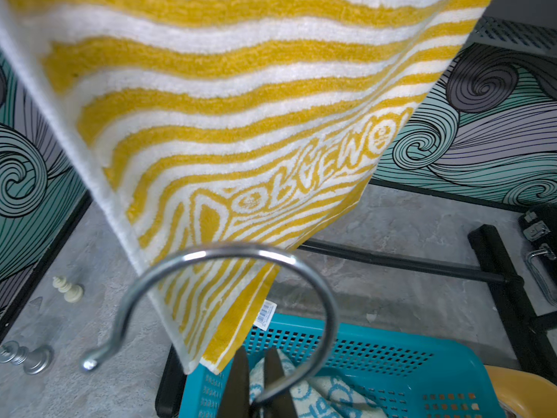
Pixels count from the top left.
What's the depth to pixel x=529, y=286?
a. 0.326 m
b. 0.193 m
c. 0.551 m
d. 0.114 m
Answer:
c.
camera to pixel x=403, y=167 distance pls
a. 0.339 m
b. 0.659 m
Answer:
b.
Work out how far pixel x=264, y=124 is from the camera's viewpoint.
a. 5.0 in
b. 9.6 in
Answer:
a.
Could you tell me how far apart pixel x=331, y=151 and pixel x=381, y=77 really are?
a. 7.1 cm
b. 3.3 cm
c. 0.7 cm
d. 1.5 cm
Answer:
a.
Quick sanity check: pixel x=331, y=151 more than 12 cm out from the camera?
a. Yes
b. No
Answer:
a.
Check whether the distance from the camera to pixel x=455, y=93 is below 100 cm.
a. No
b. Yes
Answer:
b.
